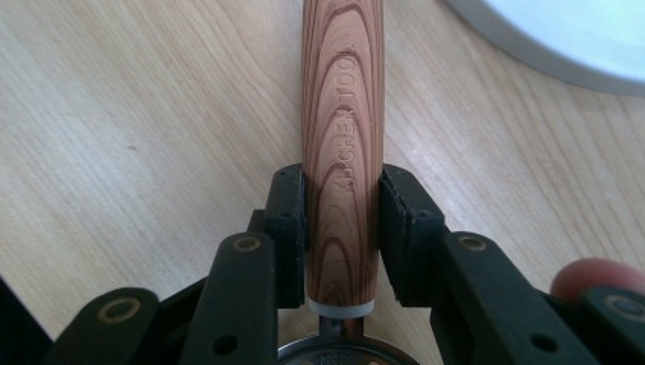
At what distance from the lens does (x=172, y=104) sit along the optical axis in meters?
0.112

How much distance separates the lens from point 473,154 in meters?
0.116

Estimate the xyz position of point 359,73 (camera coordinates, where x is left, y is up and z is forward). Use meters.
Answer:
(-0.010, 0.028, 0.084)

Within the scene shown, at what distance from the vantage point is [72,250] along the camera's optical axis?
0.115 meters

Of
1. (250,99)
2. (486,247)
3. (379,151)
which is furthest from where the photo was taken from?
(250,99)

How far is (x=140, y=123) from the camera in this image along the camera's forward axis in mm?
113

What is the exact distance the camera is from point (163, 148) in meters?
0.113

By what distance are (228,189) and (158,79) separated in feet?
0.144

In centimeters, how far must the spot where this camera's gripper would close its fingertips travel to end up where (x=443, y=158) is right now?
3.7

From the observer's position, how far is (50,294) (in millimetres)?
116

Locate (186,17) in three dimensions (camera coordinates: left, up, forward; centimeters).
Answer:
(4.5, 5.5, 11.0)

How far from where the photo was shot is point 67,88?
11.1 centimetres

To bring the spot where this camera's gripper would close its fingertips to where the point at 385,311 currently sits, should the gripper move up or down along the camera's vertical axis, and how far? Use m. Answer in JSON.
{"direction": "down", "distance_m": 0.040}

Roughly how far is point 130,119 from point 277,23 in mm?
60

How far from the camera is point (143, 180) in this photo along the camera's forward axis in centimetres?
11.4

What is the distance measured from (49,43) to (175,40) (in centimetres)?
4.2

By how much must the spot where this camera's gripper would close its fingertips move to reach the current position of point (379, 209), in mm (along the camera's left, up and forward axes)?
(-7, -1, -20)

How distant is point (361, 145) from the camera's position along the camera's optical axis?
0.282 ft

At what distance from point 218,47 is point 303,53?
1.55 inches

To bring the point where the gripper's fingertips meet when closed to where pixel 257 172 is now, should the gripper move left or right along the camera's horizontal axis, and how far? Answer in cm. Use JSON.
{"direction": "left", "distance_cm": 3.1}

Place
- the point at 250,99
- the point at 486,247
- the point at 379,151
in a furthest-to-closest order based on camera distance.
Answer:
the point at 250,99 > the point at 379,151 > the point at 486,247

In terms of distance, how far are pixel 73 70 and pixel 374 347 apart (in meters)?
0.129

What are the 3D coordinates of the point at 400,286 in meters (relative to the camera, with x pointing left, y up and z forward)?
(-0.019, -0.025, 0.079)

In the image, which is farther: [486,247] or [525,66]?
[525,66]

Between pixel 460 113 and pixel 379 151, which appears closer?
pixel 379 151

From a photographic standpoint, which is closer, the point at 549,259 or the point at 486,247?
the point at 486,247
